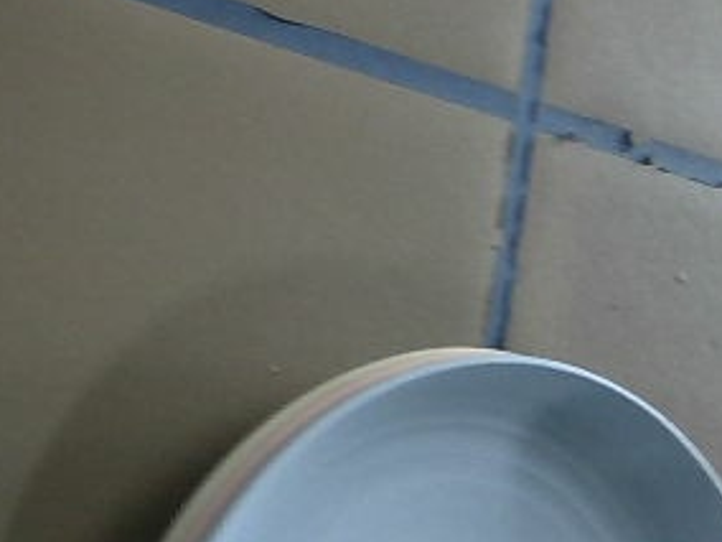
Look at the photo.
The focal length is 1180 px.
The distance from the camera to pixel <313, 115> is 0.341 meters.
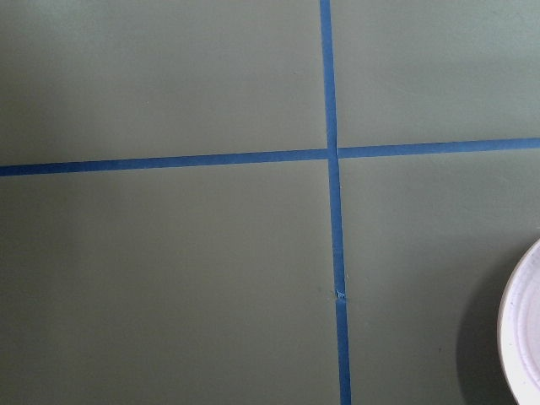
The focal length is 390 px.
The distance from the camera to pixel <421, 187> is 0.361 meters.
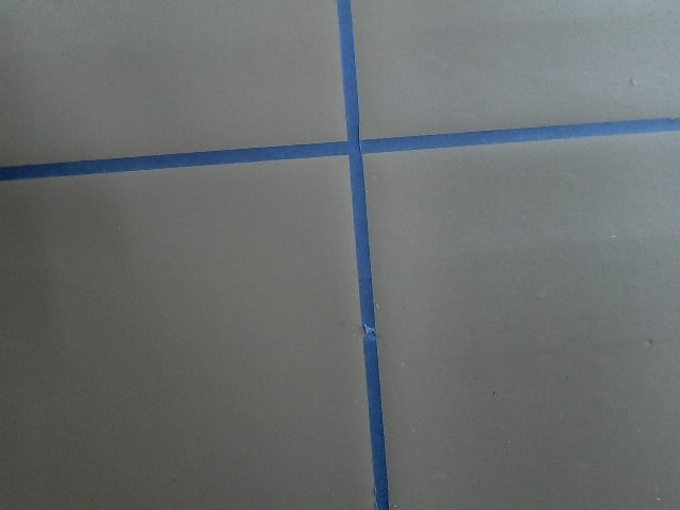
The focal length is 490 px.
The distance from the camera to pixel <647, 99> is 0.354 meters.
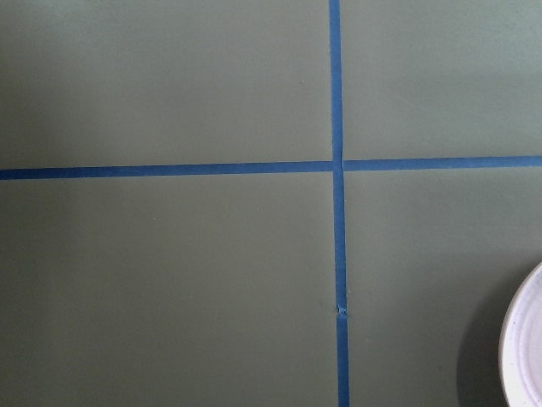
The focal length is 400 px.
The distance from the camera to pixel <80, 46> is 0.374 meters.
